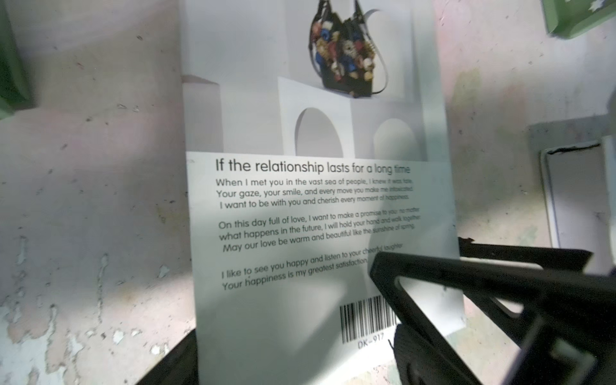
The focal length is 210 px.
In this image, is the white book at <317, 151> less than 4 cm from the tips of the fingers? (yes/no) No
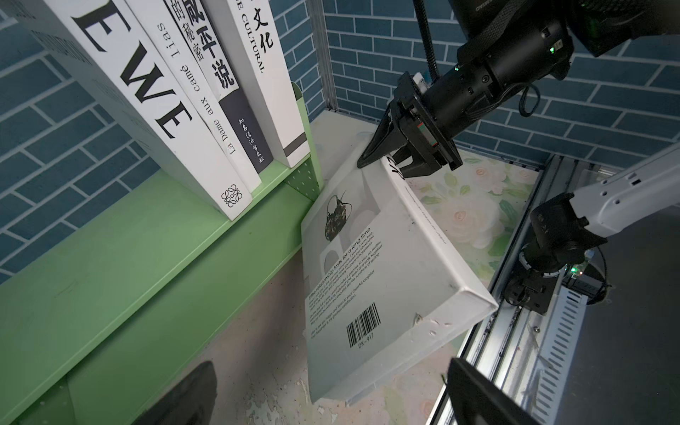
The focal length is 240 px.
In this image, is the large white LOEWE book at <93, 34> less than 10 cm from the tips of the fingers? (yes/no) No
